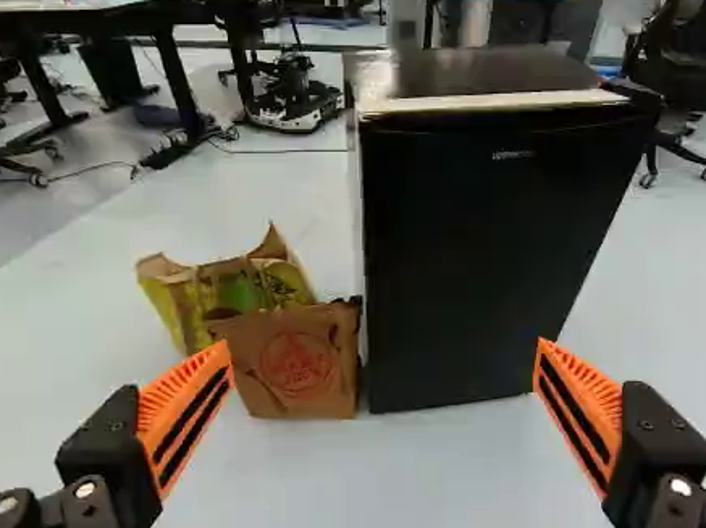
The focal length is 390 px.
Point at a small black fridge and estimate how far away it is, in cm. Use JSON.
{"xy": [487, 241], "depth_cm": 67.5}
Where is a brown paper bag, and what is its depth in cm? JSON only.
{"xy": [291, 362], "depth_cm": 94.0}
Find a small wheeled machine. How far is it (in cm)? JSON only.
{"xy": [291, 97], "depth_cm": 245.3}
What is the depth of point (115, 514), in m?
0.098
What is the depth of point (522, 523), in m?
0.815
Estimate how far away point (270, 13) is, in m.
2.788
